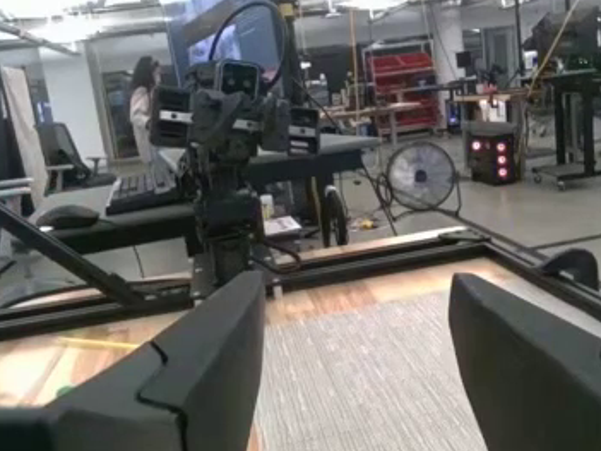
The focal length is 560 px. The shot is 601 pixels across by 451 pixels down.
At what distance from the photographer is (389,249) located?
0.750 meters

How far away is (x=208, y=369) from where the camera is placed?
0.068m

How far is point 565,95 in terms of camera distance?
3.984m

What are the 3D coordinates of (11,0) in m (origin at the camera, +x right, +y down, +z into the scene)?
(-2.242, -1.737, 4.195)

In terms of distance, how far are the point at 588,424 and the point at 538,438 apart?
13 millimetres

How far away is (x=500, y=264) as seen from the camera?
70.2cm

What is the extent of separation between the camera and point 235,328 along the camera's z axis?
8.0 centimetres

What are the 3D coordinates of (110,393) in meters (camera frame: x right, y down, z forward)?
(-0.021, 0.018, 0.062)

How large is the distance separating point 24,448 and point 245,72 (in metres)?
0.616

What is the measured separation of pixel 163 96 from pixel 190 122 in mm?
44

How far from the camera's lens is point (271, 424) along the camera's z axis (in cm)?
44.3

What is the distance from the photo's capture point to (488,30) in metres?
4.857

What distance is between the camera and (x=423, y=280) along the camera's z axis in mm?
681

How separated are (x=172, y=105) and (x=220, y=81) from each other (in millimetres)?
65

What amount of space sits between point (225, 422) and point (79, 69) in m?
4.903

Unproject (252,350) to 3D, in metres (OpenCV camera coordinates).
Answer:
(-0.008, 0.020, 0.092)

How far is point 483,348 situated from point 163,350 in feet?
0.166

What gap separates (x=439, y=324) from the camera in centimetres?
56.2
